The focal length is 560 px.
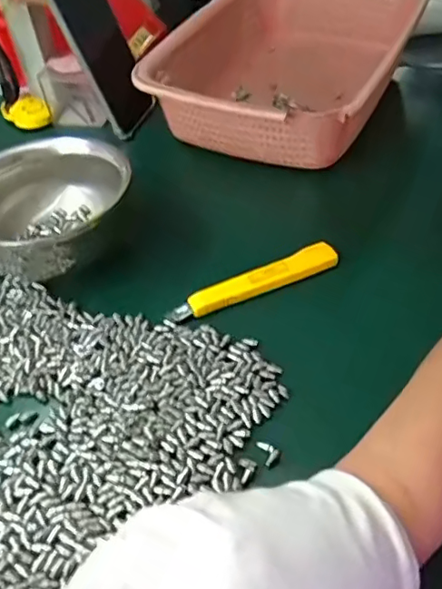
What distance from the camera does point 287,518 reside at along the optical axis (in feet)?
0.677

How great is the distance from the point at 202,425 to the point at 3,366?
139 millimetres

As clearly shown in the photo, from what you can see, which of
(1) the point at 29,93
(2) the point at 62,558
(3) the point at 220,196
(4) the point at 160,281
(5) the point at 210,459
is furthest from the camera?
(4) the point at 160,281

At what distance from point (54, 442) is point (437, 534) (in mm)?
213

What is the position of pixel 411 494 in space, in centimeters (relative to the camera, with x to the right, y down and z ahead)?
(7.9, 8.3, 23.1)

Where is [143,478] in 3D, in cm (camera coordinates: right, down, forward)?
(-4.2, 10.0, 31.2)

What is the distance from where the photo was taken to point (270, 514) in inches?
8.15

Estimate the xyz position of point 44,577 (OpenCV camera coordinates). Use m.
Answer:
(-0.085, 0.137, 0.281)

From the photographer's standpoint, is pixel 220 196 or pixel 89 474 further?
pixel 220 196

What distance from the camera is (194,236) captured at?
0.733 m

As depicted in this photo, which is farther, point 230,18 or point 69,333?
point 230,18

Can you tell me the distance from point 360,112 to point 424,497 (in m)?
0.310

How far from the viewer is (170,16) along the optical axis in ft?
2.768

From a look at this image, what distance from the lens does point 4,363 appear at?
0.374 metres

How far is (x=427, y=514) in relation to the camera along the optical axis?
230mm

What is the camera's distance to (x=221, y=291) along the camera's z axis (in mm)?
397

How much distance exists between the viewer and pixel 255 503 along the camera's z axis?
21.5 centimetres

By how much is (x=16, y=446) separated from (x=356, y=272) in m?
0.258

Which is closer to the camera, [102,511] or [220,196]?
[102,511]

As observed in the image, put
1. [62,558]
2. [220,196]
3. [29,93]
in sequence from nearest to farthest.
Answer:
[62,558], [29,93], [220,196]

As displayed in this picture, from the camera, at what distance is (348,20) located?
2.071ft

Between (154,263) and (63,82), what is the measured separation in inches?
10.59

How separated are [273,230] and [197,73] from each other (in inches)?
8.56
